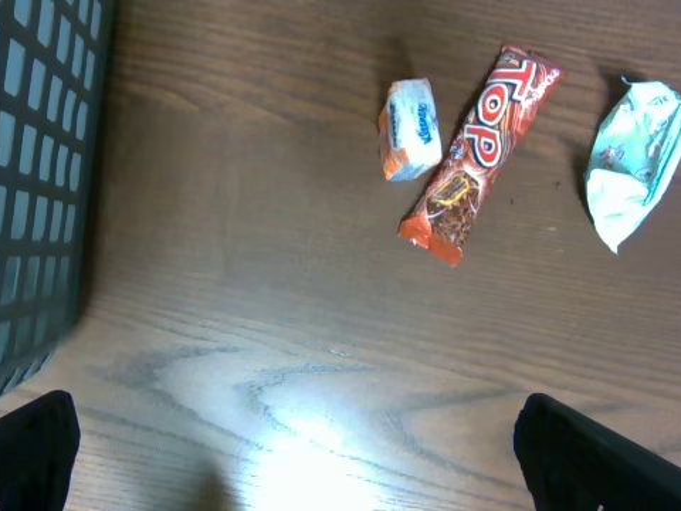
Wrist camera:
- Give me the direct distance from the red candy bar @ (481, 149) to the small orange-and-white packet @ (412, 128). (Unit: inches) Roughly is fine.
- It comes to 3 in.
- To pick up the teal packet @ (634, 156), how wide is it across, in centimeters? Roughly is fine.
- Close to 6 cm.
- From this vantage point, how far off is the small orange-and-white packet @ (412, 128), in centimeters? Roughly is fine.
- About 29 cm from the camera.
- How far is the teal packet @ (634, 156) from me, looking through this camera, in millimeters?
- About 322 mm.
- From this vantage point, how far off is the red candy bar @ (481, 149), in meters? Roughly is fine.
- It's 0.34 m away.
